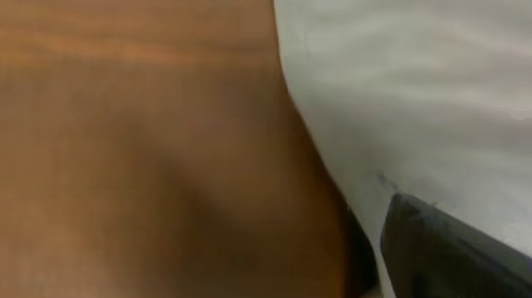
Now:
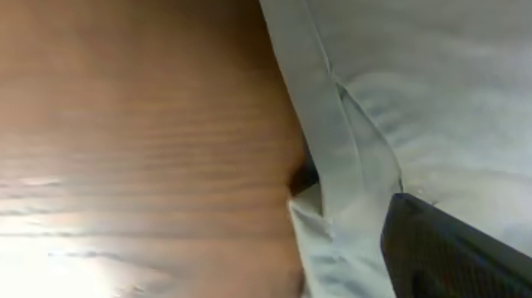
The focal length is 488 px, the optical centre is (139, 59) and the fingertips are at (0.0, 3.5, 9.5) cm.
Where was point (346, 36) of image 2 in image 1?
[372, 149]
